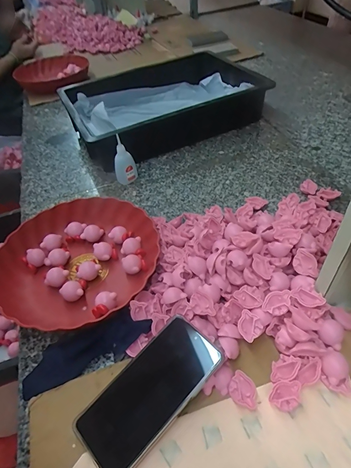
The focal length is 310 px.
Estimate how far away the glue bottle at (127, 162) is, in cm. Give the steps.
Edge pixels: (117, 133), (128, 184)
Physical size ≈ 10.3 cm
Size in pixels = √((128 − 117)² + (184 − 133)²) = 52 px
Depth = focal length × physical size ÷ size in pixels = 310 × 10.3 ÷ 52 = 61.4 cm
